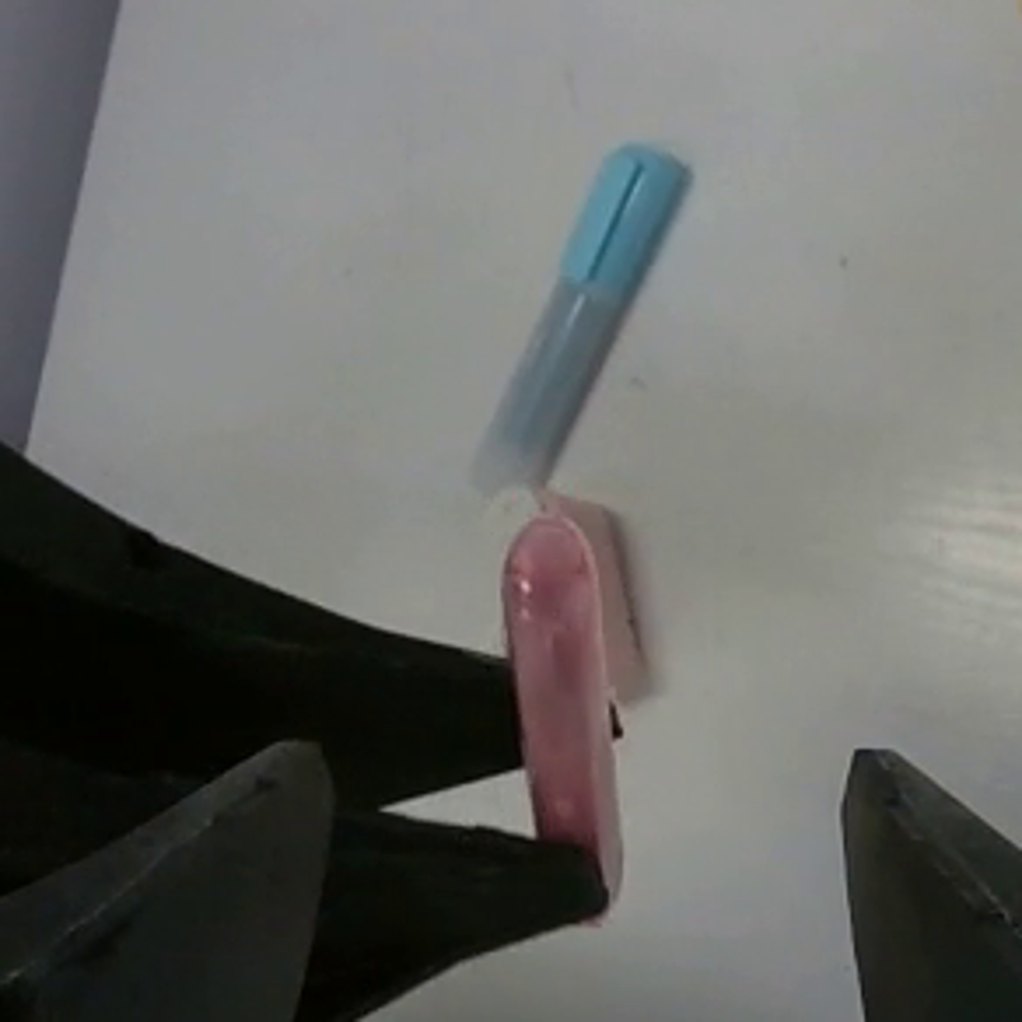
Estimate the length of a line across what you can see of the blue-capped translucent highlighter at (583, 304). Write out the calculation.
Real size ≈ 11.6 cm
Edge pixels: (496, 491), (655, 152)
Size in pixels = √((655 − 496)² + (491 − 152)²) = 374 px
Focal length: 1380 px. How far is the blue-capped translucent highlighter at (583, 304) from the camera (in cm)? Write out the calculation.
Distance from the camera = focal length × real size / size in pixels = 1380 × 11.6 / 374 = 42.8 cm
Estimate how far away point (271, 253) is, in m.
0.570
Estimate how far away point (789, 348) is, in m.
0.377
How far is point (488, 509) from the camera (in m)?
0.452
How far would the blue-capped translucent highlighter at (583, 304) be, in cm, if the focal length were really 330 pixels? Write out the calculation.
Distance from the camera = focal length × real size / size in pixels = 330 × 11.6 / 374 = 10.2 cm
